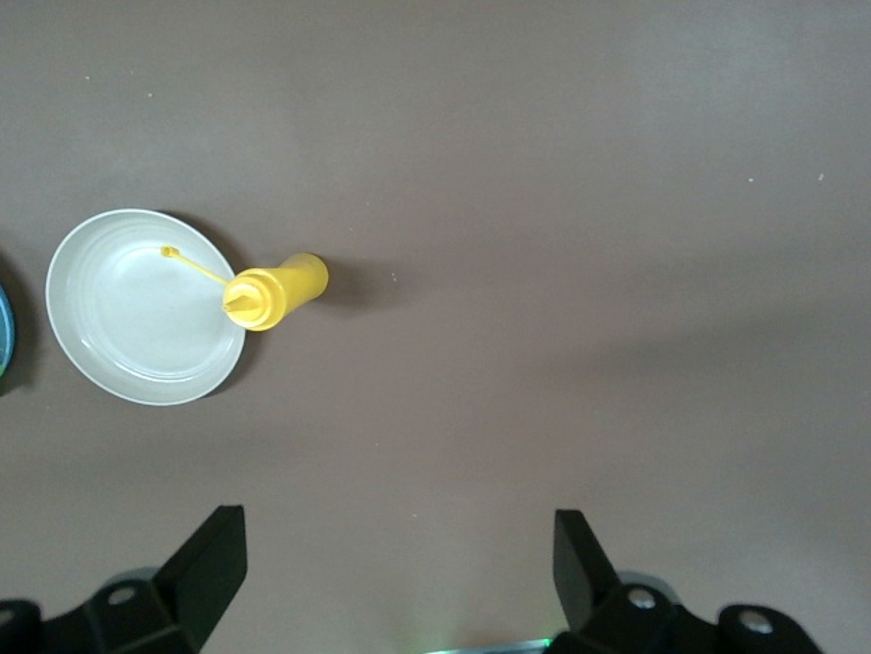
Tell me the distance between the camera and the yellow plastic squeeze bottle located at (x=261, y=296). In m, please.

0.394 m.

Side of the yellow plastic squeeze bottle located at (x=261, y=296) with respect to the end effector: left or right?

Left.

